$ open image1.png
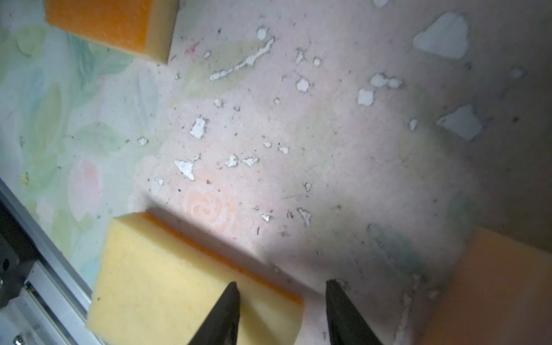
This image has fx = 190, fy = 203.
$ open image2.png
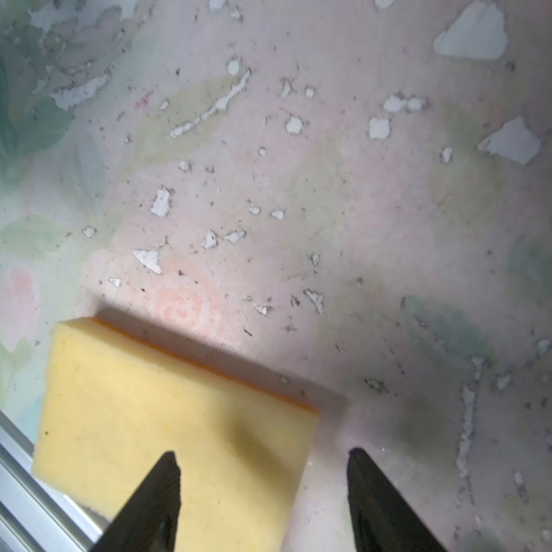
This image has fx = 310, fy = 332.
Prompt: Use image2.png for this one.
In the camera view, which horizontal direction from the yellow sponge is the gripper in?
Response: Right

